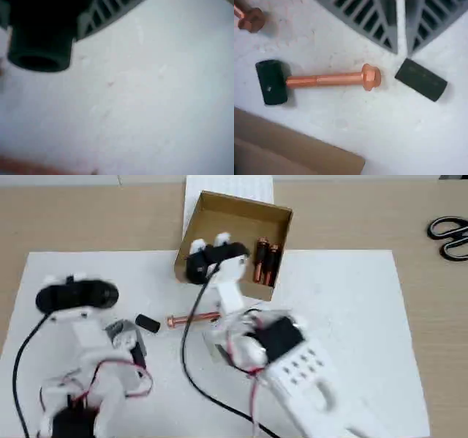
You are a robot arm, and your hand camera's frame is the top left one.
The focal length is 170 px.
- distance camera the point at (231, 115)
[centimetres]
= 21.3
